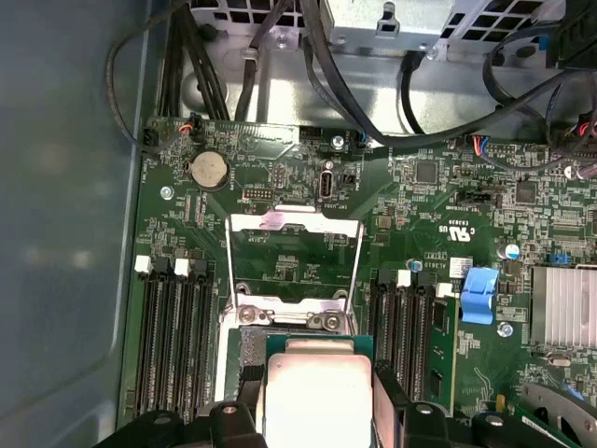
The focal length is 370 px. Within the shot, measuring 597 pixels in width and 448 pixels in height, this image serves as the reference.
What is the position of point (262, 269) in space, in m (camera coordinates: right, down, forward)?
(-0.019, 0.023, 0.207)

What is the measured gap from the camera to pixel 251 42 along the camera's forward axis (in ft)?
0.746

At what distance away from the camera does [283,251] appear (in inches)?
8.17

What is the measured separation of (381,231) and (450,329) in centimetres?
6.2

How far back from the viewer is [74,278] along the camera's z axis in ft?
0.515

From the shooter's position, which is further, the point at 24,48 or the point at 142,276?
the point at 142,276

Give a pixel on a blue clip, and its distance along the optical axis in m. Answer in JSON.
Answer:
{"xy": [478, 294], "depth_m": 0.203}

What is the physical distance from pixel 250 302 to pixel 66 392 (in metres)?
0.091

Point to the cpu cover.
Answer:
(294, 223)

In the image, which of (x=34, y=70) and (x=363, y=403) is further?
(x=363, y=403)

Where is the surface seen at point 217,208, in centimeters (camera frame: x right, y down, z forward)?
(-4.4, -1.1, 20.9)

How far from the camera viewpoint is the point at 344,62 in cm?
23.0

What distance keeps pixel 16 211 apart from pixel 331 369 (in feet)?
0.411

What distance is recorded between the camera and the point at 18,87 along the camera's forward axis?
0.115 metres

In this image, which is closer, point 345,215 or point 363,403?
point 363,403

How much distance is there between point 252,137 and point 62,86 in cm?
9.7

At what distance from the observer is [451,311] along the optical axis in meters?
0.178

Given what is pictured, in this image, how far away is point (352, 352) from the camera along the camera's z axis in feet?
0.504

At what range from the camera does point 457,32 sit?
21.5 centimetres
